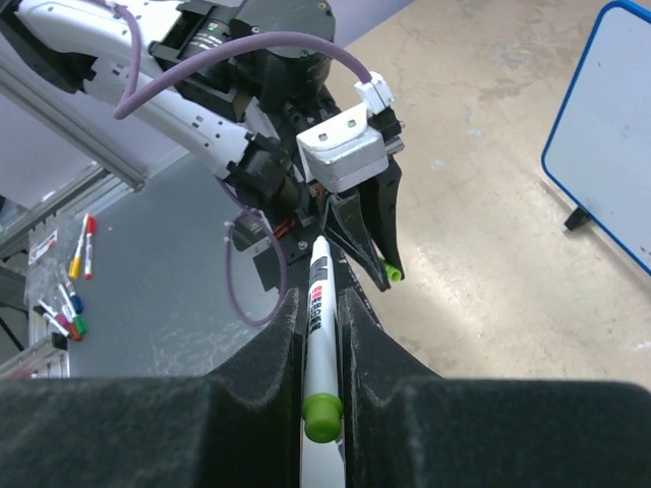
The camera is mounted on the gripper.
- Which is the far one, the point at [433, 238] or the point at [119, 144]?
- The point at [119, 144]
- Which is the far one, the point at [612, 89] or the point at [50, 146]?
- The point at [50, 146]
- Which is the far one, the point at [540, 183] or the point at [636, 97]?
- The point at [540, 183]
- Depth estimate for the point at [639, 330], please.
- 44.8 cm
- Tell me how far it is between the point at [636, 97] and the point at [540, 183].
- 17.7 cm
